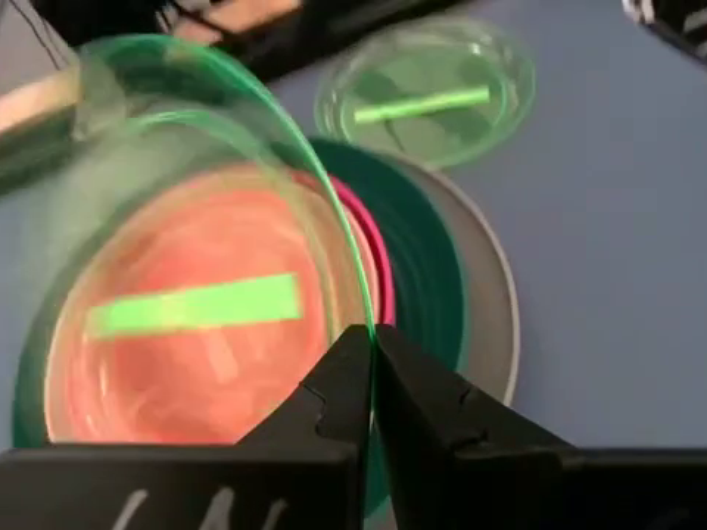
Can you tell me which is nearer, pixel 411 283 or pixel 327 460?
pixel 327 460

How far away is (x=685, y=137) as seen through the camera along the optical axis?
286mm

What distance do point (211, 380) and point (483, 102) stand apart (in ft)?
0.92

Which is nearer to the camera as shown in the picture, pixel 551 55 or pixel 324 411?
pixel 324 411

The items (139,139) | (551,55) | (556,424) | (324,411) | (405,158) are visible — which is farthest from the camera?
(551,55)

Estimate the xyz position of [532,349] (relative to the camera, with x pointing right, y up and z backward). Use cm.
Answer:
(8.8, -4.2, -23.9)

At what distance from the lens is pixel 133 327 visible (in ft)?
0.51

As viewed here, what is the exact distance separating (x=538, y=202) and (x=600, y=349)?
9.4cm

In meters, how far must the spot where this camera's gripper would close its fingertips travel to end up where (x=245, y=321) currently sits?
0.05

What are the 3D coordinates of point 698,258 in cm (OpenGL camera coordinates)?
(17.2, 0.3, -24.4)

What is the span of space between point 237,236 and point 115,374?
2.47 inches

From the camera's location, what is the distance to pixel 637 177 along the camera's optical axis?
0.28m

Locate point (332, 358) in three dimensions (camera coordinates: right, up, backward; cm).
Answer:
(-0.4, -1.7, -8.5)

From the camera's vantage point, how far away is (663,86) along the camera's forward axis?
31.0cm

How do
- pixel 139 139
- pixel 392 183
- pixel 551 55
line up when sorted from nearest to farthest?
pixel 139 139
pixel 392 183
pixel 551 55

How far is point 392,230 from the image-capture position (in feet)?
0.84

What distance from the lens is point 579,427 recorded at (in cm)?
21.5

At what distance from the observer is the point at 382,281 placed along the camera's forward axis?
22.3 centimetres

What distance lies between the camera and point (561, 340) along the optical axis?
0.780 feet

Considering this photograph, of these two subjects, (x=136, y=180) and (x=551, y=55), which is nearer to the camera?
(x=136, y=180)

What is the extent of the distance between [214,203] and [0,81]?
293.3 centimetres

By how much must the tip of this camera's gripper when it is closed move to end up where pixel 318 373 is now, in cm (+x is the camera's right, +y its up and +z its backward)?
(-1.1, 0.2, 3.1)

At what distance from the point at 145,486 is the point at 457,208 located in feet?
0.83

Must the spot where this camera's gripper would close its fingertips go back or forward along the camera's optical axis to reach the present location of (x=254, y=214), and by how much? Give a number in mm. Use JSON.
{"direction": "forward", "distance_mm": 39}

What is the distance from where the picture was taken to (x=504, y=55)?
0.36m

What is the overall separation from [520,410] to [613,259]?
96 mm

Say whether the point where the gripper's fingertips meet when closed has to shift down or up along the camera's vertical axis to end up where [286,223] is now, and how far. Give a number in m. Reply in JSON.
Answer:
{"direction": "up", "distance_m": 0.033}
